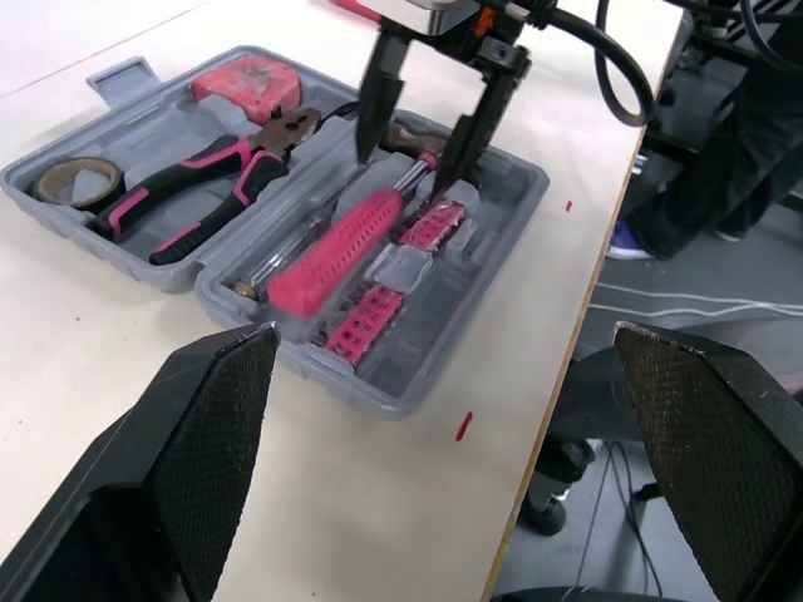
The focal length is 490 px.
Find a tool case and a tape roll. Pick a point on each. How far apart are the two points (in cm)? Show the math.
Tool case: pixel (154, 126), depth ≈ 29.8 cm
Tape roll: pixel (68, 184), depth ≈ 25.4 cm
Gap across the image ≈ 5.2 cm
Depth gap = 29.8 - 25.4 = 4.4 cm
Straight-line distance = sqrt(gap across the image^2 + depth gap^2) = sqrt(5.2^2 + 4.4^2) = 6.8 cm
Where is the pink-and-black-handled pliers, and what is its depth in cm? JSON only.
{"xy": [257, 156], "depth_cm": 28.4}
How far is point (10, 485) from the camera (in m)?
0.176
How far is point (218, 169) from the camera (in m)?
0.279
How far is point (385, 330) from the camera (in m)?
0.231
